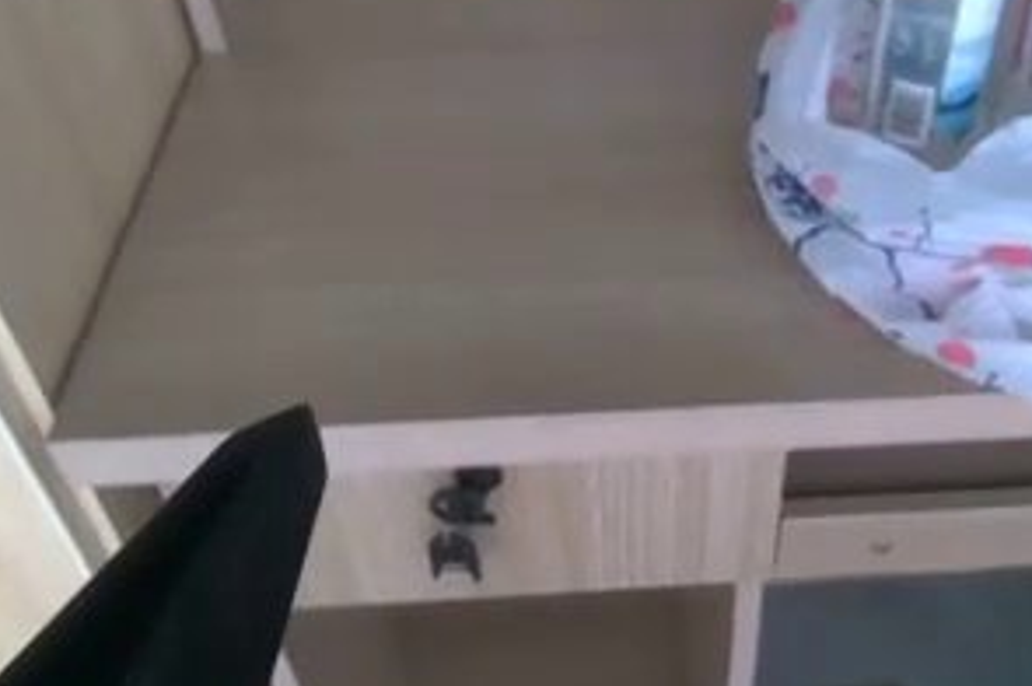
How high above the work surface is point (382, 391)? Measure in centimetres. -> 0.0
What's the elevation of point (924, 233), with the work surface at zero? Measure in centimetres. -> 5.9
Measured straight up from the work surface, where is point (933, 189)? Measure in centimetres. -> 7.7
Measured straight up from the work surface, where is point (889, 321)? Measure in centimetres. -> 2.2
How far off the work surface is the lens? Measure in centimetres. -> 36.0
